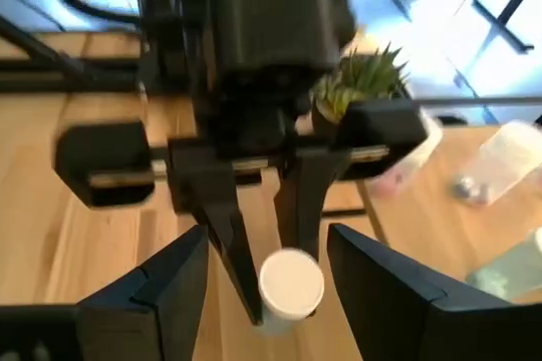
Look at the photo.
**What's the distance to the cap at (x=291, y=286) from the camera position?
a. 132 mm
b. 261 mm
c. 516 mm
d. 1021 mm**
a.

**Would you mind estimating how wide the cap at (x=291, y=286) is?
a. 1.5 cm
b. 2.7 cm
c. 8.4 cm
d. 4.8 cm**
b.

